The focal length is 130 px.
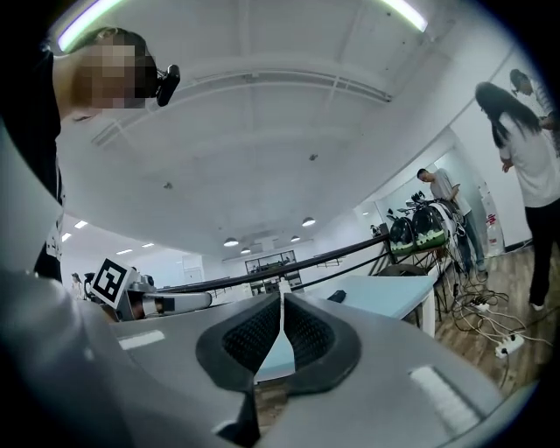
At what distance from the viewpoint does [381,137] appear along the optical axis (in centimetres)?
229.7

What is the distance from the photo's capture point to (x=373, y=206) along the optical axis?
4773mm

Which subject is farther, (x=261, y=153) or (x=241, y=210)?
(x=241, y=210)

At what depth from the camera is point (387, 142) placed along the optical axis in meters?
2.214

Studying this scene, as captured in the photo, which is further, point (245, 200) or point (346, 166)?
point (245, 200)

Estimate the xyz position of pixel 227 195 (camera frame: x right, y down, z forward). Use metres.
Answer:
(-1.656, -1.035, 4.013)

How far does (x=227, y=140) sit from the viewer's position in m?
2.337

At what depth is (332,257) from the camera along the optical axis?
4.286 ft

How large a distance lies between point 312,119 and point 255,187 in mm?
2532

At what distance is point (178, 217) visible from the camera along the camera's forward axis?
371.5cm

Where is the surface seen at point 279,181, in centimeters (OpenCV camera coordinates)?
(-0.6, -150.1, 414.9)

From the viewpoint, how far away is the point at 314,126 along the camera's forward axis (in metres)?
2.498

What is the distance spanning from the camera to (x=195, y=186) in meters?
3.179

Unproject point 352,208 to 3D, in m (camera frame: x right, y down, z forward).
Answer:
(2.487, -0.660, 4.195)

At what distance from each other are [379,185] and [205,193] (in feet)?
15.765

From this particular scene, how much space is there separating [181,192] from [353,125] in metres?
4.860

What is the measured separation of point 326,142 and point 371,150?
118.3 centimetres

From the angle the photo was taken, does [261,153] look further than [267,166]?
No

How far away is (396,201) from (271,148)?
4814 mm

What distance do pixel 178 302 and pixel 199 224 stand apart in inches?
206.15

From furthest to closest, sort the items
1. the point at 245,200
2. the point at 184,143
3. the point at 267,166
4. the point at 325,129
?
the point at 245,200 → the point at 267,166 → the point at 325,129 → the point at 184,143

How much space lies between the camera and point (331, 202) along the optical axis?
5.099 metres

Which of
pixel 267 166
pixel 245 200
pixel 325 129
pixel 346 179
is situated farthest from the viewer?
pixel 245 200
